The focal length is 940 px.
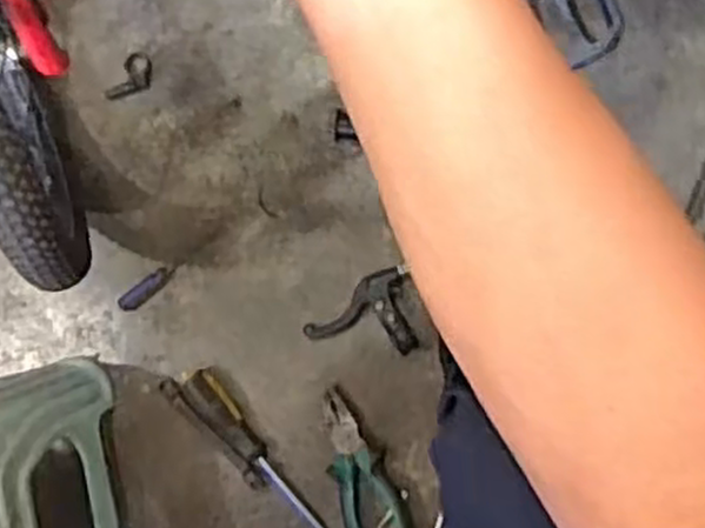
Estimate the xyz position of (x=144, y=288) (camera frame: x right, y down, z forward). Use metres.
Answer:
(-0.205, 0.024, 0.924)

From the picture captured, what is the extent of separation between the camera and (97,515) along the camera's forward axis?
2.864 ft

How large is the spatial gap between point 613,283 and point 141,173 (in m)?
0.734

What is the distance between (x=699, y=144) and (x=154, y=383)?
569mm

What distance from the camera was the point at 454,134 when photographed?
28.0cm

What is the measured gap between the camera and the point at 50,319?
93.3 cm

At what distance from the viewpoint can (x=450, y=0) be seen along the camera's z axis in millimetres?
270

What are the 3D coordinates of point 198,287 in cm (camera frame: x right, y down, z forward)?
(-15.4, 2.3, 93.6)

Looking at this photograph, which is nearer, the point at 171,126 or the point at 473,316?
the point at 473,316

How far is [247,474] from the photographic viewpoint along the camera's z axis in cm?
90.5

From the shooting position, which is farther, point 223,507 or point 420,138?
point 223,507

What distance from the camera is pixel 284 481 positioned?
900 mm

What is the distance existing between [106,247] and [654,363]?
74.5 centimetres

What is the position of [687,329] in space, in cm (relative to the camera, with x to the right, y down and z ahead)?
(10.2, 2.0, 28.6)

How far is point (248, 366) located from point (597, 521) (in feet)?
2.119

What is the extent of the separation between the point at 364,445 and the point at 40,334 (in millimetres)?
342

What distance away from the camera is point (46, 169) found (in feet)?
2.902

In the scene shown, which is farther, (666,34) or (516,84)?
(666,34)

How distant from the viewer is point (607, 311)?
0.283 meters

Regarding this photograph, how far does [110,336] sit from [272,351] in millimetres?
167

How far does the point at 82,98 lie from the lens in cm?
94.4
